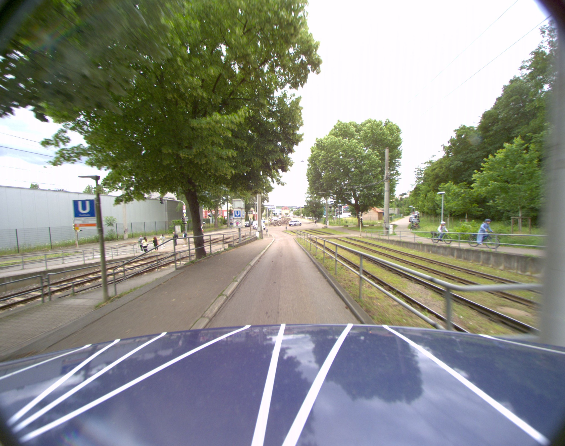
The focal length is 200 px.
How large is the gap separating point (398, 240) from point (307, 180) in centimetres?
2776

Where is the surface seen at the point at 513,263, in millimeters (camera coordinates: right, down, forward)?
(10119, 1685, 8755)

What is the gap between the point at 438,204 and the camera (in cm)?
3335

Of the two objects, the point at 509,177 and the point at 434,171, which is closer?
the point at 509,177

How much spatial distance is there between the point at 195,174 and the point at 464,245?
56.2 feet

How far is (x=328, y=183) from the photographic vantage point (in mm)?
37489

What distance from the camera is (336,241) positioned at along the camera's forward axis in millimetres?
23643

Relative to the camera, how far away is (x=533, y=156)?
505 inches

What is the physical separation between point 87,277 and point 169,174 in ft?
39.3

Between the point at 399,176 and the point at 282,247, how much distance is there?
119ft

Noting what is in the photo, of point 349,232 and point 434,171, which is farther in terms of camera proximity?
point 434,171

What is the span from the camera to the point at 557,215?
20.3 metres

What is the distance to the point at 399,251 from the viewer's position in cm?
1548

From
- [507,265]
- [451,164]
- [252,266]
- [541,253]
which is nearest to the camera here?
[252,266]

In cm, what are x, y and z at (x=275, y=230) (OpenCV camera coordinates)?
(-170, 109, 4182)

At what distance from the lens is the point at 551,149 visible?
1018 centimetres

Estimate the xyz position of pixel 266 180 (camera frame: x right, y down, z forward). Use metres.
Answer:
(-0.91, -2.46, 10.85)

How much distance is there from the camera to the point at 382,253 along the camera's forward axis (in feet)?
49.1

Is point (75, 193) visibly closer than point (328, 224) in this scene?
Yes

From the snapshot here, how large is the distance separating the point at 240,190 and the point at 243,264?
4238mm

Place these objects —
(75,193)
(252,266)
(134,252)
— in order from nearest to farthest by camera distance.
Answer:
(252,266), (134,252), (75,193)

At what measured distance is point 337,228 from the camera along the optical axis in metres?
42.2

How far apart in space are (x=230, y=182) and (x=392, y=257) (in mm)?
11114
